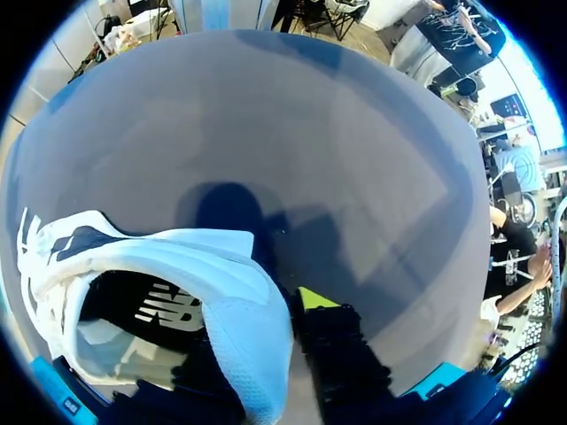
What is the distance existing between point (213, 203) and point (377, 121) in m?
0.208

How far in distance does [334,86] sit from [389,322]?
0.295 meters

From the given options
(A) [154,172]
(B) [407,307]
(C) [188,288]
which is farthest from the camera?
(B) [407,307]

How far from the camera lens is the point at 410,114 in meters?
0.207

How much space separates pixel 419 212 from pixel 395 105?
0.157 m

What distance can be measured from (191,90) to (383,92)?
0.250 meters

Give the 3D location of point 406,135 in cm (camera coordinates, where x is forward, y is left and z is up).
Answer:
(19.8, -17.0, 11.1)

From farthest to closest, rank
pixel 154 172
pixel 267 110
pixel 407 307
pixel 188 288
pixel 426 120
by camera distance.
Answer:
pixel 426 120 → pixel 407 307 → pixel 267 110 → pixel 154 172 → pixel 188 288

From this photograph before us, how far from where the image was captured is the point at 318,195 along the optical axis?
0.538ft

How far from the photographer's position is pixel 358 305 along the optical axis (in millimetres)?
167

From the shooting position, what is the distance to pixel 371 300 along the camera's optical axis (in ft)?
0.560

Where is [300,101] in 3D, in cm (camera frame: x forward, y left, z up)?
(16.7, -1.9, 12.0)

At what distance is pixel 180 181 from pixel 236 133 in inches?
2.55

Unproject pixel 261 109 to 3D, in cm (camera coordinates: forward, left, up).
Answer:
(15.8, 2.0, 10.3)

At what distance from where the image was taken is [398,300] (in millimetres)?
179

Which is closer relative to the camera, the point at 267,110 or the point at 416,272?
the point at 267,110

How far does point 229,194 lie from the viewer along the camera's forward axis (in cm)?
14.8

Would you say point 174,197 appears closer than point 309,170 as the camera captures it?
Yes

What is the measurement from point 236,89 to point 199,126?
5.5 cm

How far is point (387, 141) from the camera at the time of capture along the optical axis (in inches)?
7.42

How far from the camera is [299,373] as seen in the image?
0.149 m

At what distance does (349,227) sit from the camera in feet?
0.554

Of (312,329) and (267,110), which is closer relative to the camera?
(312,329)
